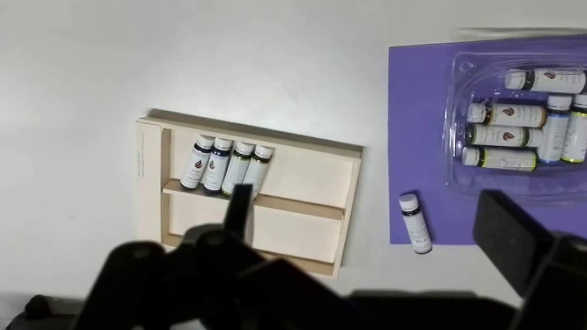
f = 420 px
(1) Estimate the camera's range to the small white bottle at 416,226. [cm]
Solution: About 52.7cm.
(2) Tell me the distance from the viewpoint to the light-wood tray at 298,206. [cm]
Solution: About 55.1cm.
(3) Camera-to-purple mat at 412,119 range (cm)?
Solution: About 50.2cm.
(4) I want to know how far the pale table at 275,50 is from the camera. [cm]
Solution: About 49.5cm.
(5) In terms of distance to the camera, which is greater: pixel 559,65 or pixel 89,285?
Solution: Pixel 89,285.
